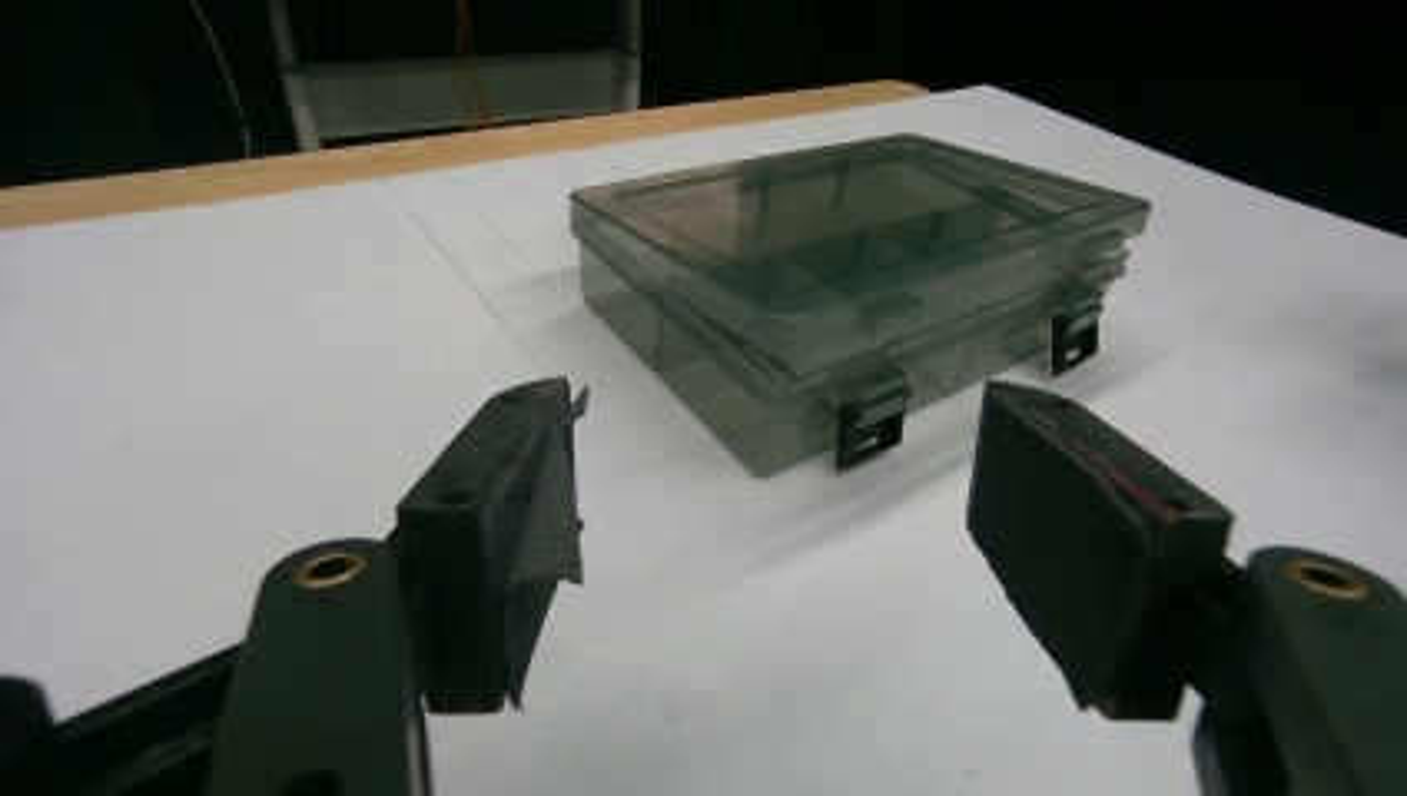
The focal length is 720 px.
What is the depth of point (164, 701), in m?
0.059
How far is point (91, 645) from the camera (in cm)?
16.9
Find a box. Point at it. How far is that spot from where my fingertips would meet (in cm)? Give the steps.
Where the fingertips would meet: at (766, 447), depth ≈ 11.4 cm
Box: at (871, 313), depth ≈ 21.5 cm
Ahead = object depth - fingertip depth = 21.5 - 11.4 = 10.1 cm
Right of the fingertips ≈ 4.0 cm
Down from the fingertips ≈ -3.3 cm
Distance = √(ahead² + right² + down²) = √(10.1² + 4.0² + (-3.3)²) = 11.4 cm
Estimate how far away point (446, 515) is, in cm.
6.9
